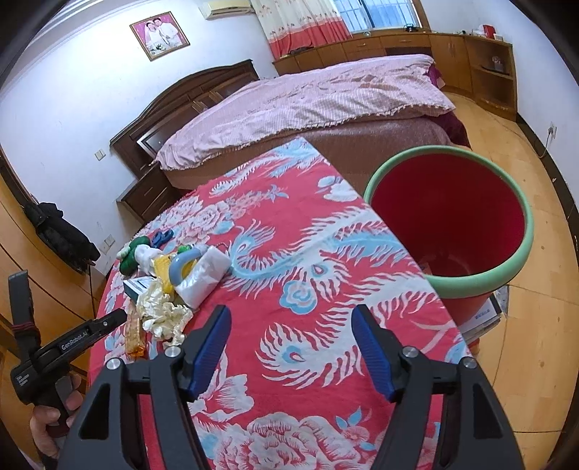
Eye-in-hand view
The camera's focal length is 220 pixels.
The camera's distance to point <186, 281> comes out to 228 mm.
Looking through the camera, point <192, 137> is about 1369 mm away.
The estimated depth of point <446, 212> from the camera is 329 mm.
The real-world distance between point <419, 114> and point <269, 94> is approximately 1450 mm.
The range from the camera to point <203, 136> is 1211 mm.
Point <448, 216> sits 333 mm from the camera.
Point <419, 114> appears at a camera distance of 485 mm.
